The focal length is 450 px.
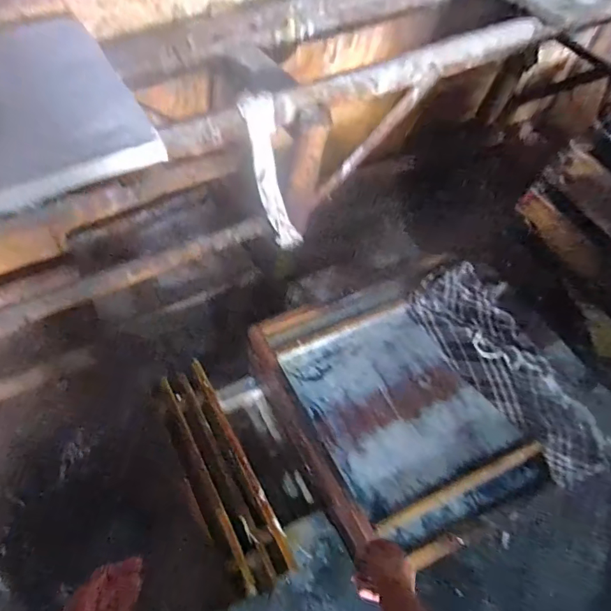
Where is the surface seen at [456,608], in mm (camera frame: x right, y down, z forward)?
(449, 933, 1326)

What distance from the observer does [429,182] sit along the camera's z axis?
2403 mm

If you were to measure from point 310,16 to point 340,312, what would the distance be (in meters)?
0.758

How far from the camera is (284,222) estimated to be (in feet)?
3.866

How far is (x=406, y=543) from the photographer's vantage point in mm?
794

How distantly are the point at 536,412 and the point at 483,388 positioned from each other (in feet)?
0.363

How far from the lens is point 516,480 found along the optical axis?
2.966 ft

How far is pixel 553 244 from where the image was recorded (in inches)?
47.23

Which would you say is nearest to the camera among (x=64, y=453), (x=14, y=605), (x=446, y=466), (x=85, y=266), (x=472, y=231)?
(x=446, y=466)

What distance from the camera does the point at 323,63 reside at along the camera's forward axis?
5.043 feet

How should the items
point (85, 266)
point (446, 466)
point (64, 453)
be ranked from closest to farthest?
point (446, 466)
point (64, 453)
point (85, 266)

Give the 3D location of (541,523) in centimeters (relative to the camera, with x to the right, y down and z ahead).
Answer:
(67.5, 65.8, 136.3)

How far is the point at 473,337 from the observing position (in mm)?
1101

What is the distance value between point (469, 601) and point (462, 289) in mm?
934

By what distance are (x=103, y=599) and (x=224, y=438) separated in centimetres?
53.4

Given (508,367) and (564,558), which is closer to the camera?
(508,367)

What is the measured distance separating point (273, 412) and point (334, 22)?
102.3 cm

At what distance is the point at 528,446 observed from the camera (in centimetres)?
95.9

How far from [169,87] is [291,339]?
80.6cm

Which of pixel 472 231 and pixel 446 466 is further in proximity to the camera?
pixel 472 231

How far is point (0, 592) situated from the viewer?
1.032m

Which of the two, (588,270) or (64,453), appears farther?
(64,453)

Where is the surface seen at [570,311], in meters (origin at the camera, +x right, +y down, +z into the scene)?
(0.617, 0.037, 1.205)
